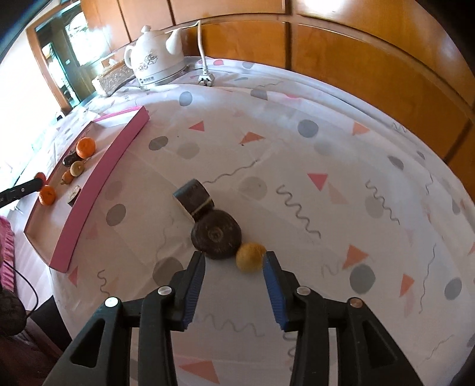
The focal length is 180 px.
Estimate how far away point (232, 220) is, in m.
0.158
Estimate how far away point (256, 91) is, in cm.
24.8
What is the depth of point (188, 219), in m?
0.181
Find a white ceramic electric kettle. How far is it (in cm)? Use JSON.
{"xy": [160, 62], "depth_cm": 32.9}
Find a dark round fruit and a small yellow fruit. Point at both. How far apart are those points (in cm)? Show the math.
Dark round fruit: pixel (216, 236), depth ~ 15.0 cm
Small yellow fruit: pixel (249, 255), depth ~ 13.9 cm
Difference across the image ~ 3.0 cm
Depth difference = 15.0 - 13.9 = 1.1 cm
Total distance = sqrt(difference across the image**2 + depth difference**2) = sqrt(3.0**2 + 1.1**2) = 3.2 cm
